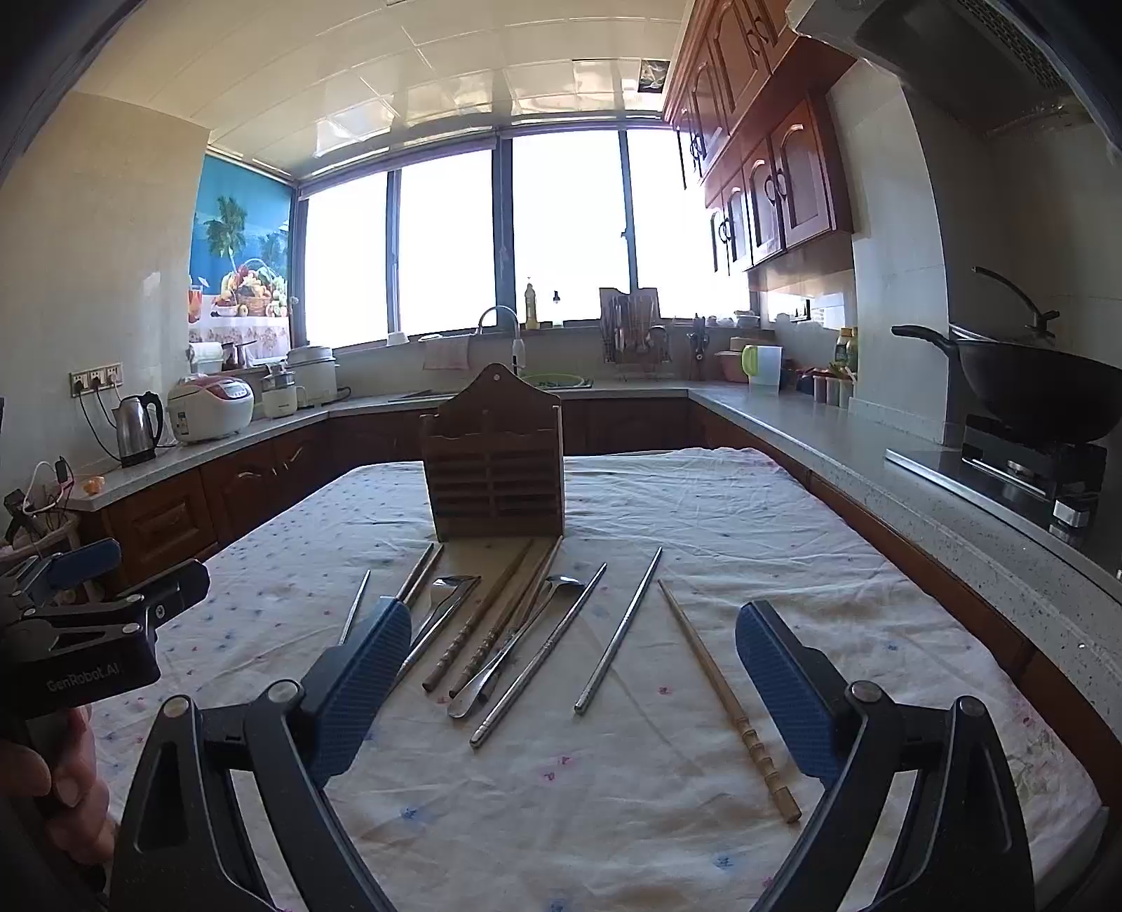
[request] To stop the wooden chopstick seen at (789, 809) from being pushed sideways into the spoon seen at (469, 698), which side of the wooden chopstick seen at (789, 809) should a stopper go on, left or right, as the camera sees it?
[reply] Left.
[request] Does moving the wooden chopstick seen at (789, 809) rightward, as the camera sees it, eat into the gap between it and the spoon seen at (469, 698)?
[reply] No.
